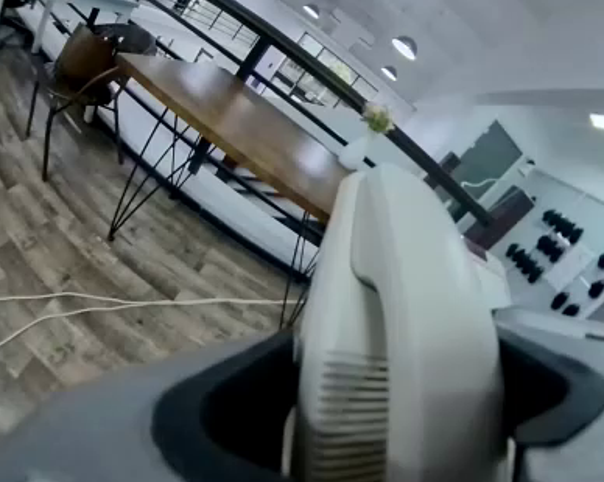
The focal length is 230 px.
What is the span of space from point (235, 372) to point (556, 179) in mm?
5507

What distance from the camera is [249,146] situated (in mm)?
753

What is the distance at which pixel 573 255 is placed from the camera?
1.99 meters

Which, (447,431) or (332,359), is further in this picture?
(332,359)

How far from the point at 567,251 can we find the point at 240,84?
4.58 metres

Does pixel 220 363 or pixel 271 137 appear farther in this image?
pixel 271 137

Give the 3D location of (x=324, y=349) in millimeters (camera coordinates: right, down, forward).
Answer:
(6, 38, 79)

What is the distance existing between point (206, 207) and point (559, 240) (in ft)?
15.64

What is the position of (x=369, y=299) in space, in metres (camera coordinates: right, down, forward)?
(0.024, 0.022, 0.083)

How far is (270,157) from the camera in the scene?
783 millimetres

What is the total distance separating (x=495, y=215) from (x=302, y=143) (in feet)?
4.98

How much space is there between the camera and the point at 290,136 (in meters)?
1.10

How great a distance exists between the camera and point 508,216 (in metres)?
1.31

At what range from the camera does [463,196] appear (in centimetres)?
134.0

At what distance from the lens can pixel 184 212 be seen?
1713mm

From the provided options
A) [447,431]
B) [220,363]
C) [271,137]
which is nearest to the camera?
[447,431]

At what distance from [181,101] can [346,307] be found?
84.5 centimetres

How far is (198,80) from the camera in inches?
34.83

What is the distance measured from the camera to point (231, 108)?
35.28 inches

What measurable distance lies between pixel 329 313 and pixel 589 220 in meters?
4.65

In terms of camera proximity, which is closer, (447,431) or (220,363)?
(447,431)

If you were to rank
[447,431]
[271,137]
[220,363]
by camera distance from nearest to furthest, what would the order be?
[447,431], [220,363], [271,137]

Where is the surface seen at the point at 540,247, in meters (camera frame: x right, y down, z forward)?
(3.871, 0.230, 2.587)
